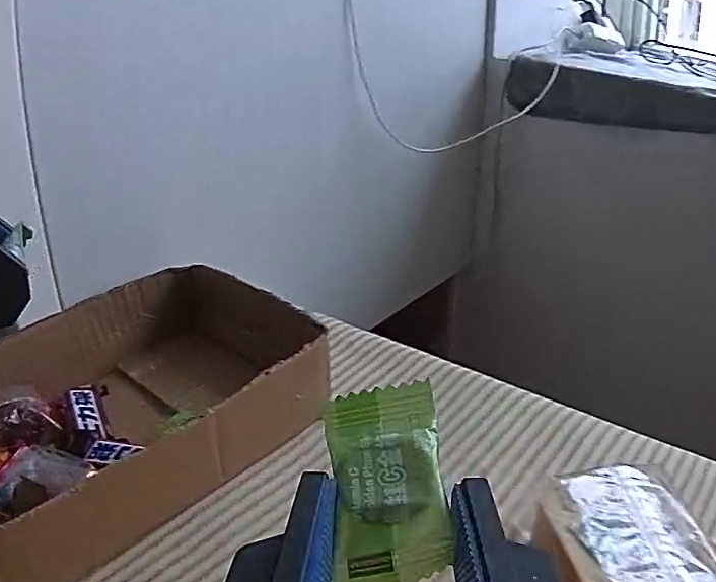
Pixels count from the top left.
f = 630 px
What's the distance to the spot at (83, 353) from the camera position (centimetres)?
42.8
Which is at less depth: the spot at (448, 57) or the light green crimp-edged sachet at (386, 497)?
light green crimp-edged sachet at (386, 497)
distance camera the open corrugated cardboard box at (137, 497)
Give it in centimetres.
29.7
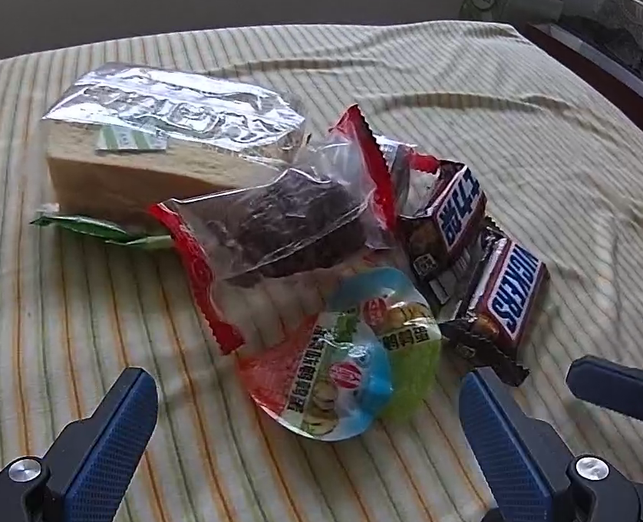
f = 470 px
What's the distance to the wrapped sponge cake at (163, 143) from the camera position (centimetres)?
17.2
distance camera the small green wrapper at (87, 228)
Give it in centimetres.
15.9
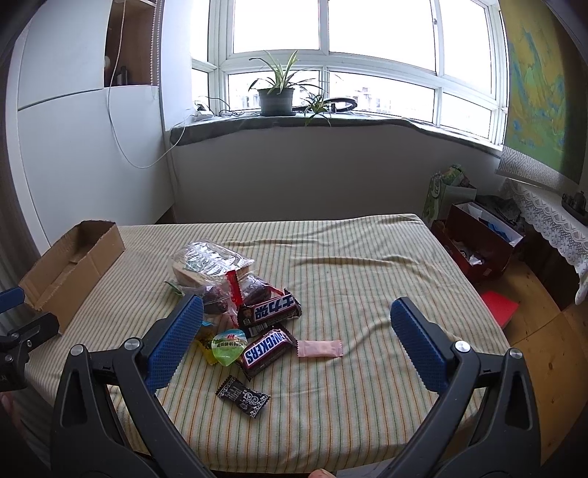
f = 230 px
What's the distance to the spot at (354, 70) from the camera position (centimetres)?
118.7
distance camera the spot at (474, 298)
Give it in centimetres.
25.4
